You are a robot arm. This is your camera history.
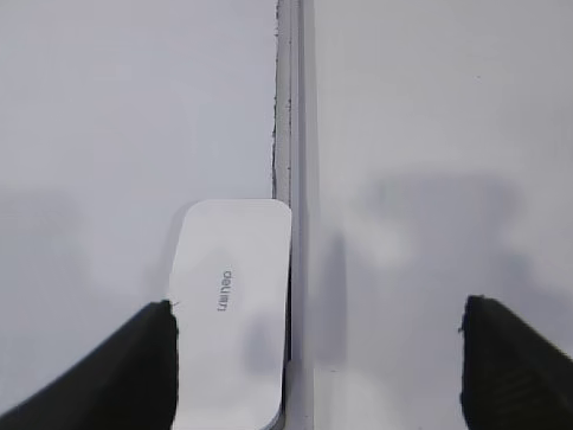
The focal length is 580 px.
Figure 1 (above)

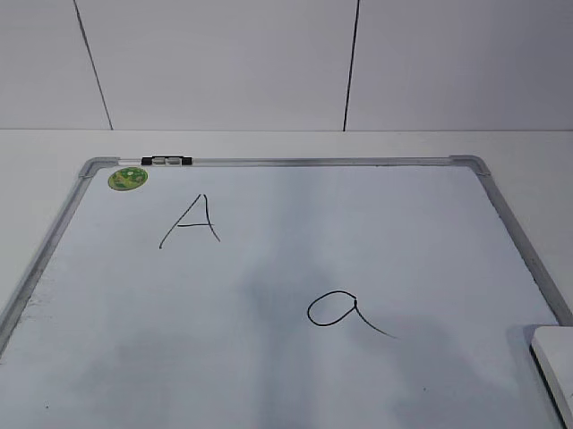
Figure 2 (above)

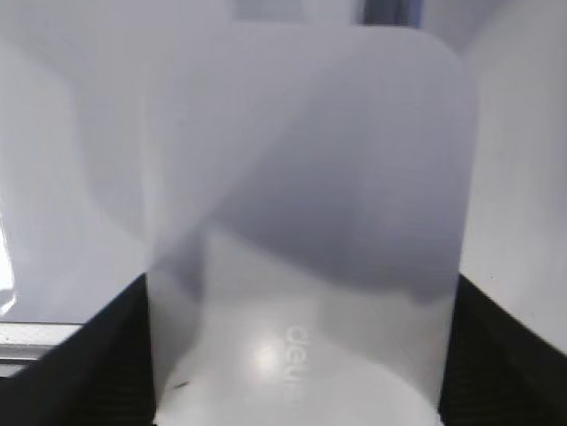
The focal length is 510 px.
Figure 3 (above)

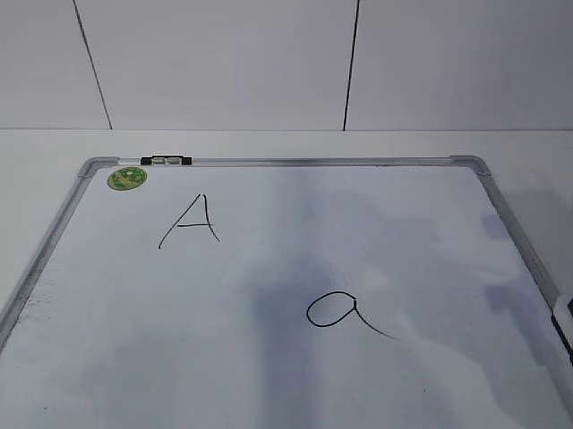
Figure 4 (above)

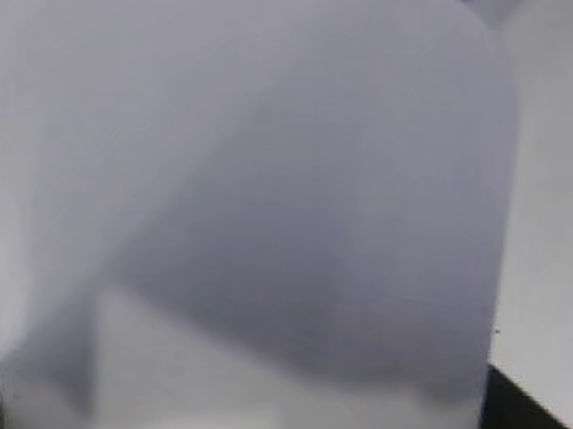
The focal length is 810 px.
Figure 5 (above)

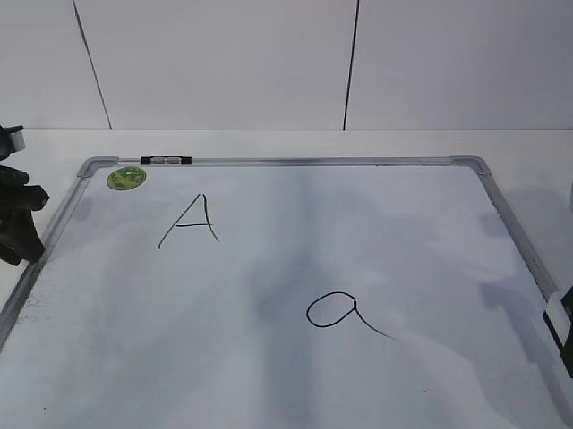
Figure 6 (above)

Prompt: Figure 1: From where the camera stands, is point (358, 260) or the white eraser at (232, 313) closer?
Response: The white eraser at (232, 313).

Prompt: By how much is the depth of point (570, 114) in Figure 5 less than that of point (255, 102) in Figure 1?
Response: 9.3 in.

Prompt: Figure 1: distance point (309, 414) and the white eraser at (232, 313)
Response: ~2.7 in.

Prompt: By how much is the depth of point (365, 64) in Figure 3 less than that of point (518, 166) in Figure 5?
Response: 3.9 in.

